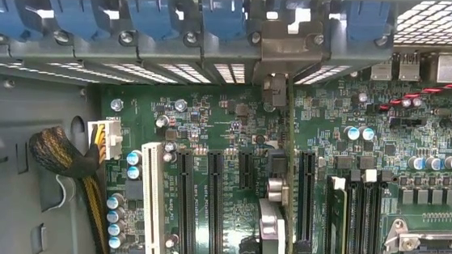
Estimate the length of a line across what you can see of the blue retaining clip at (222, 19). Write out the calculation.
Real size ~ 1.2 cm
Edges: (204, 19), (246, 19)
Apparent size = 246 - 204 = 42 px
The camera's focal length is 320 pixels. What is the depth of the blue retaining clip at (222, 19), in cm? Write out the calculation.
Depth = focal length * real size / apparent size = 320 * 1.2 / 42 = 9.1 cm
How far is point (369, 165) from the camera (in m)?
0.214
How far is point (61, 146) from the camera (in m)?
0.145
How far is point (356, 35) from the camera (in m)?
0.096
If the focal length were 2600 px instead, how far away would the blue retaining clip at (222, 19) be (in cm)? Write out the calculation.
Depth = focal length * real size / apparent size = 2600 * 1.2 / 42 = 74.3 cm
